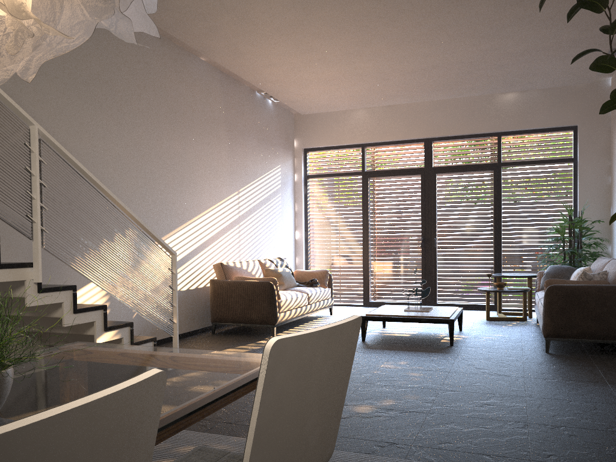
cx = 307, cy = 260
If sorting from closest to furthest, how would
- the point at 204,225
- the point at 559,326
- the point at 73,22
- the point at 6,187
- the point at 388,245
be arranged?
the point at 73,22
the point at 6,187
the point at 559,326
the point at 204,225
the point at 388,245

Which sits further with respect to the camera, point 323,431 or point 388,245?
point 388,245

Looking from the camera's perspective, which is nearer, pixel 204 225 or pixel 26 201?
pixel 26 201

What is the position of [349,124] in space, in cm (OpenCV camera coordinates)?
(74, -240, 944)

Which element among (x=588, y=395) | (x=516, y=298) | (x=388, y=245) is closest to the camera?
(x=588, y=395)

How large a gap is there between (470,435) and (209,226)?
4.83 meters

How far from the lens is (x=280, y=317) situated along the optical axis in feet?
21.4

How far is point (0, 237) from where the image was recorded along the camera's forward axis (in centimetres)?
419

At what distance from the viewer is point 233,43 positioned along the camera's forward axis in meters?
6.05

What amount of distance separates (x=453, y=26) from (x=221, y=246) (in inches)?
156

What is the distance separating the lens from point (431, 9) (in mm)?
5253

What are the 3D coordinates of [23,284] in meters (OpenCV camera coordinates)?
(-1.84, 0.16, 3.45)

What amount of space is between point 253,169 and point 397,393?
5.16 meters

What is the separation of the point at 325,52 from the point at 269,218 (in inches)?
123

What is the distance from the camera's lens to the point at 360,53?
21.1 feet

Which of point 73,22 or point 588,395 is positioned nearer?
point 73,22

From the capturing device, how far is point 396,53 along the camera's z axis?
254 inches

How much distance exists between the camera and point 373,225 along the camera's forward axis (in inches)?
375

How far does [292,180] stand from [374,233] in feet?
5.86

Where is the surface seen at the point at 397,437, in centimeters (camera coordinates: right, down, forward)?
(52, 101, 306)

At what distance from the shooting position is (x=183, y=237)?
6513 millimetres

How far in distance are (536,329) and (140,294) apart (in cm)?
495

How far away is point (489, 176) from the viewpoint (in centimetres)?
879
